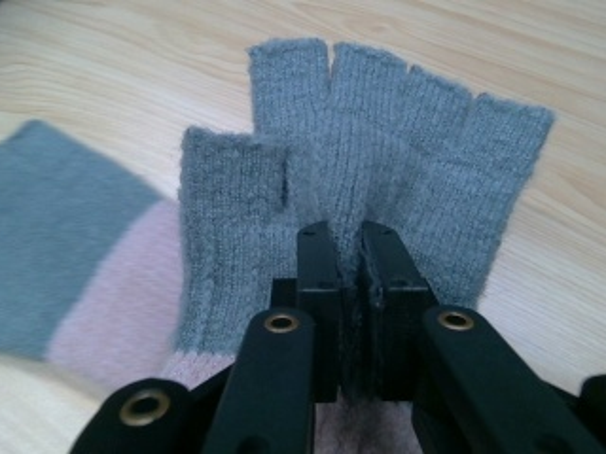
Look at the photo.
**Tell me how far it is between pixel 6,93 and pixel 86,78. In cm, please.**
4.7 cm

**I need the actual distance from pixel 16,195 to pixel 52,212, not the on-screen one. In cm, please.**
2.5 cm

**Depth estimate for pixel 52,212, please. In cm, please.**
19.9 cm

